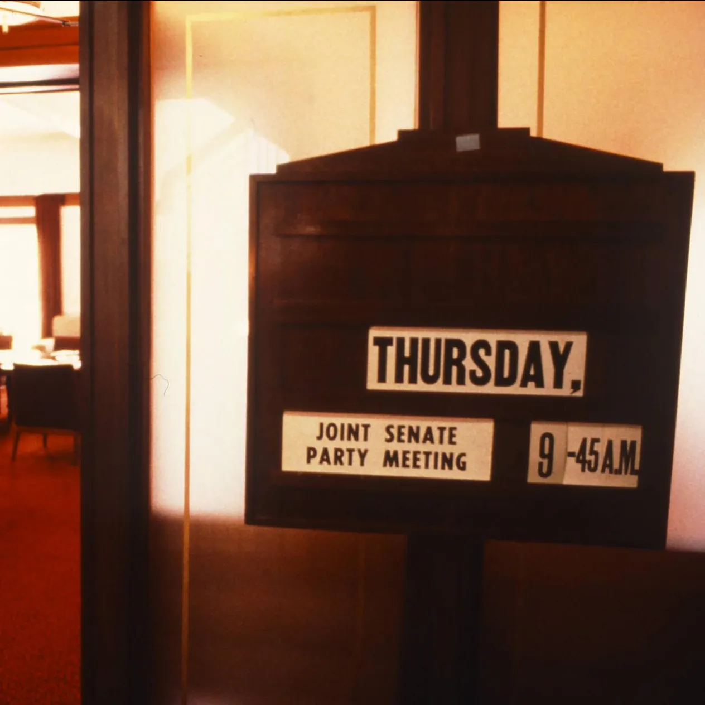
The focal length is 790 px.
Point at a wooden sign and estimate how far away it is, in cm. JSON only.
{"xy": [467, 341], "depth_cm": 103.6}
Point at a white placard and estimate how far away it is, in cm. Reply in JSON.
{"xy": [477, 361], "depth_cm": 103.7}
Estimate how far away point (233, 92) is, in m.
1.217
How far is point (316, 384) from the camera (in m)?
1.060
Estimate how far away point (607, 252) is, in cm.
101.8
